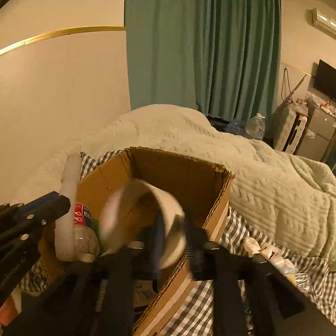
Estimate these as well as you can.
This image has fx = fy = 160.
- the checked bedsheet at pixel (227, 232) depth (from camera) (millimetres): 322
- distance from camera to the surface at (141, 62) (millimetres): 792
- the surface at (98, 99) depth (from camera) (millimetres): 610
